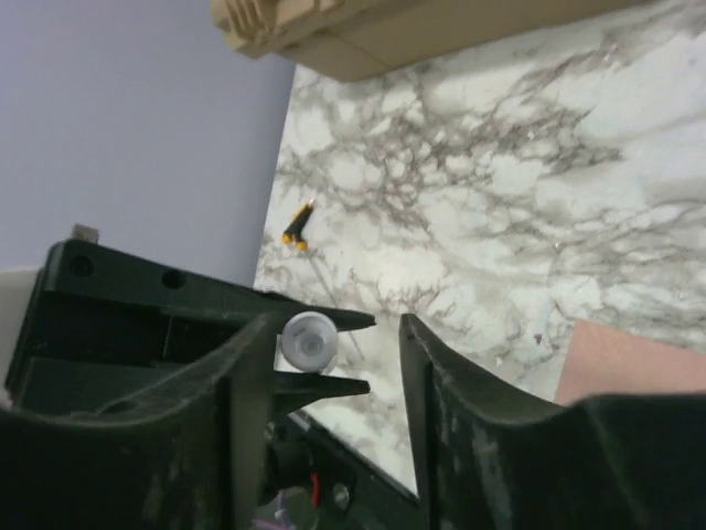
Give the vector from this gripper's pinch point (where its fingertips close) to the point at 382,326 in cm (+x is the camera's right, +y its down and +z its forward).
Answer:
(3.8, 5.3, 39.2)

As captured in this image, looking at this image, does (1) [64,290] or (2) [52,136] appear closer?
(1) [64,290]

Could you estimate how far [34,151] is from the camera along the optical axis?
1.901 ft

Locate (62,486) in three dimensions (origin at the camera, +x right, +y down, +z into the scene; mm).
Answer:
(-34, 25, 49)

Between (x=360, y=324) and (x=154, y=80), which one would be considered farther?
(x=154, y=80)

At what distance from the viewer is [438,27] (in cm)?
43.8

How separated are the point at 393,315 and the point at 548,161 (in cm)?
24.2

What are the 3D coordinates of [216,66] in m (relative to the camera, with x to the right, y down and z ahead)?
(-0.230, -0.332, 0.708)

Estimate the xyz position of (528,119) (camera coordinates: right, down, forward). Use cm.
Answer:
(17.1, -14.7, 42.5)

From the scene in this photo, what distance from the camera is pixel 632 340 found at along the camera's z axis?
0.340 m

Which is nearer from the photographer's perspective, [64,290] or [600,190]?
[64,290]

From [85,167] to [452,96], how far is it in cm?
52.1

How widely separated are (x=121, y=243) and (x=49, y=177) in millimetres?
131

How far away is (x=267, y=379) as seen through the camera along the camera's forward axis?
0.135 m

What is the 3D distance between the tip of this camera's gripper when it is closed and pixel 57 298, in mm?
108

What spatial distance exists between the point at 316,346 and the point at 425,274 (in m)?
0.367

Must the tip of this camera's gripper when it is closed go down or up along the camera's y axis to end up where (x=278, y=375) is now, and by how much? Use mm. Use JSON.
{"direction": "down", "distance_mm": 21}

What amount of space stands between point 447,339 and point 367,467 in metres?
0.199

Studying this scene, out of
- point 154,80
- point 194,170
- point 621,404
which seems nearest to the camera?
point 621,404

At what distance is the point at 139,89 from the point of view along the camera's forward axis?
25.32 inches

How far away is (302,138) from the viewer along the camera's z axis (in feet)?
2.329

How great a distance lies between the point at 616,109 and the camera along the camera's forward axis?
1.206ft

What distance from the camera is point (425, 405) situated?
0.356ft

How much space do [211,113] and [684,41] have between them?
2.080 ft

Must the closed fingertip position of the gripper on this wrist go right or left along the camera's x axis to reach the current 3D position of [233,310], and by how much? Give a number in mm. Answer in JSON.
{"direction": "left", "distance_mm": 42}

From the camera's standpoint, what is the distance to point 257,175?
0.793 metres

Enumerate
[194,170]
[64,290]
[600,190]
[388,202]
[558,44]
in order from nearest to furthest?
[64,290], [600,190], [558,44], [388,202], [194,170]
